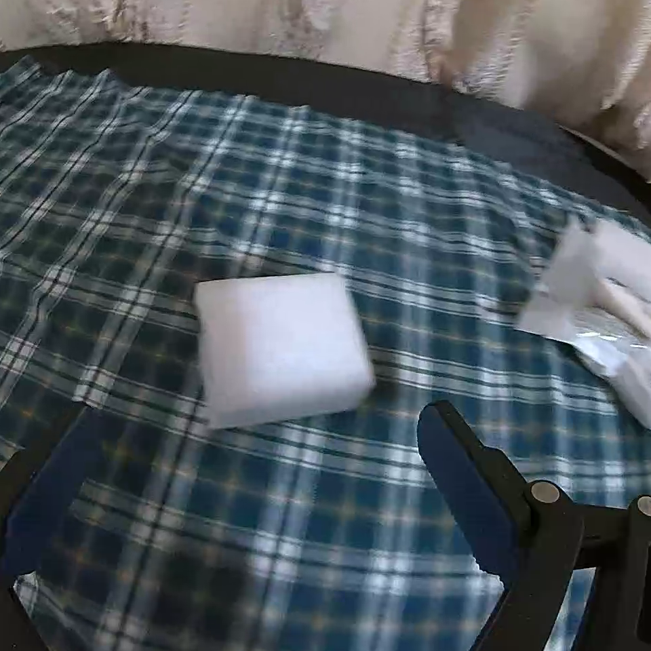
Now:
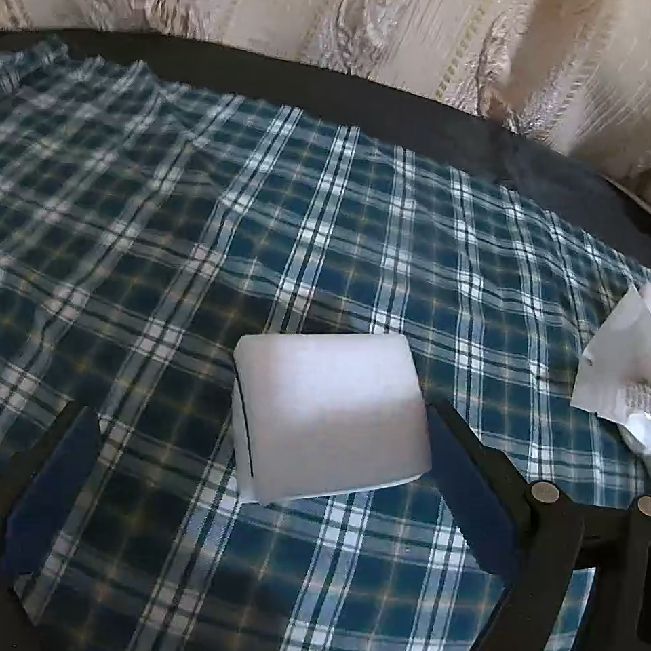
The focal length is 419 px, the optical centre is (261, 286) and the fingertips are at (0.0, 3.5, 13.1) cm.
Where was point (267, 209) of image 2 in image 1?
[223, 186]
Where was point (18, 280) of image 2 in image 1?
[14, 268]
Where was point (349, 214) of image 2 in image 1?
[297, 182]
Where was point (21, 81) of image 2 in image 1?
[0, 101]
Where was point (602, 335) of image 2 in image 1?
[555, 268]
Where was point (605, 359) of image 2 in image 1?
[559, 290]
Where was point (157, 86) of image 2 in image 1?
[121, 91]
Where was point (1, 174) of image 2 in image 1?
out of view
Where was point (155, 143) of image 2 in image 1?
[122, 141]
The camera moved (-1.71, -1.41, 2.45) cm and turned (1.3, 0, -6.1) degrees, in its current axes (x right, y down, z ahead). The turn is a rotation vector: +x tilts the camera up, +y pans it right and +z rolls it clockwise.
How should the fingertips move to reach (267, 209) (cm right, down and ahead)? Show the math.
Match in image 1: (223, 186)
Lens distortion: small
Corrected for the turn = (223, 186) rotated by (-1.3, 0, 6.1) degrees = (233, 193)
Shift in x = 233 − 267 = -34 px
Pixels from centre = 233 − 261 = -28 px
Depth = (focal length × move right − pixels from centre × move ahead) / shift = (419 × (-1.71) − (-28) × 2.45) / (-34) = (-716.49 − (-68.6)) / (-34) = -647.89 / (-34) = 19.1 cm
Right of the camera = (x − centre x) × depth / focal length = (267 − 261) × 19.1 / 419 = 0.3 cm
Down from the camera = (y − centre y) × depth / focal length = (209 − 286) × 19.1 / 419 = -3.5 cm
Offset = (right, down, depth) − fingertips = (0.3, -3.5, 19.1) − (0.0, 3.5, 13.1) = (0.3, -7.0, 6.0) cm
Between the fingers? no
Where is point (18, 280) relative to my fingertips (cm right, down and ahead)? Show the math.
Match in image 1: (14, 268)
Lens distortion: too large to triangulate
Depth by eye ≈ 14.5 cm
Right of the camera ≈ -9.6 cm
Down from the camera ≈ -0.3 cm
Offset = (right, down, depth) − fingertips = (-9.6, -0.3, 14.5) − (0.0, 3.5, 13.1) = (-9.6, -3.8, 1.4) cm
Between the fingers? no
